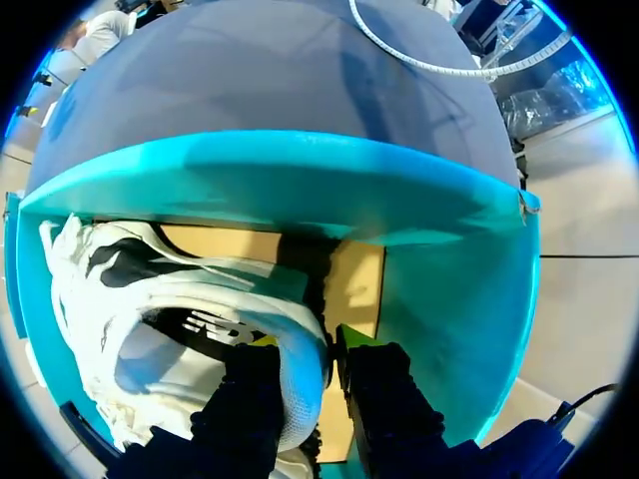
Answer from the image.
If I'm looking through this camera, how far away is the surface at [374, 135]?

18.4 cm

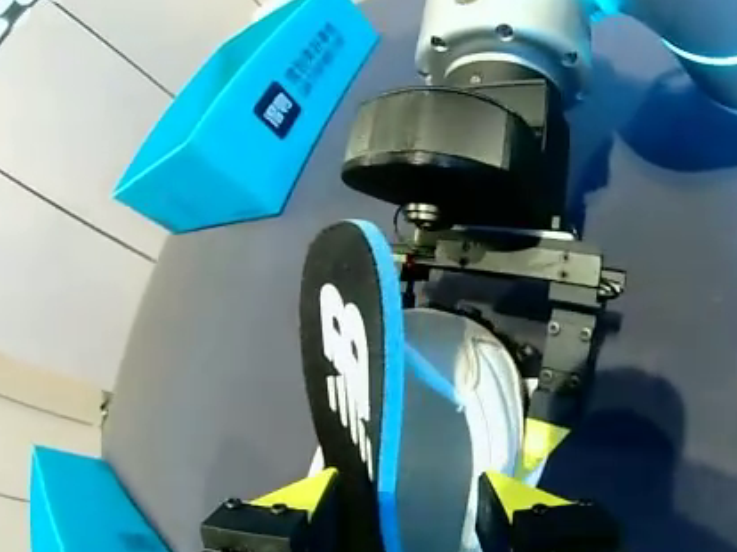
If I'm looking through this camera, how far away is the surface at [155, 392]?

42.5 cm

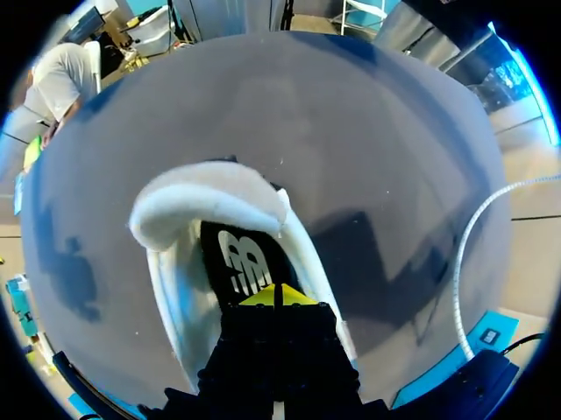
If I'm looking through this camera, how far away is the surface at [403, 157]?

17.9 cm

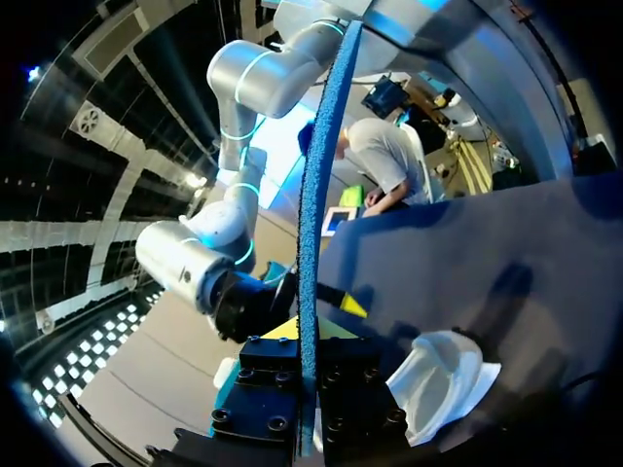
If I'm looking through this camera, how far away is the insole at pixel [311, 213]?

6.4 cm

